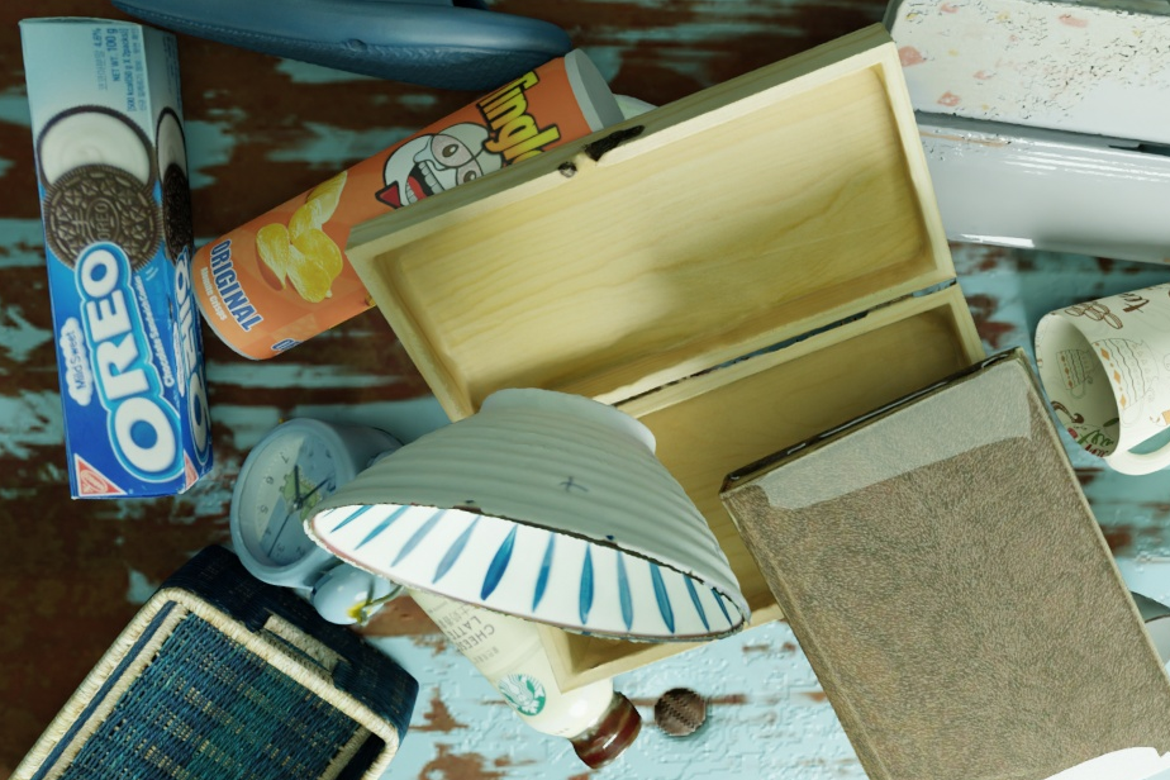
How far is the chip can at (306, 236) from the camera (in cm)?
55.1
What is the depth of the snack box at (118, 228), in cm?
56.6
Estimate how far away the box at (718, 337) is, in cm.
54.5
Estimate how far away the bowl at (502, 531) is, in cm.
47.2
